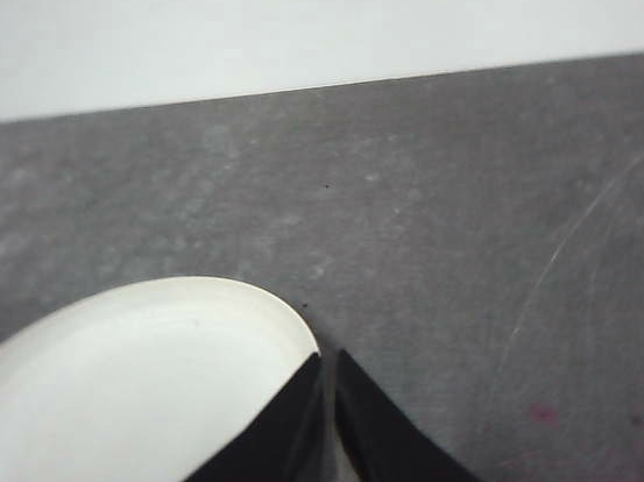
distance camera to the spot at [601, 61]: 23.1 inches.
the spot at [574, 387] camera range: 9.5 inches.
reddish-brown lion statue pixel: Not visible.
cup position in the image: Cup not found.
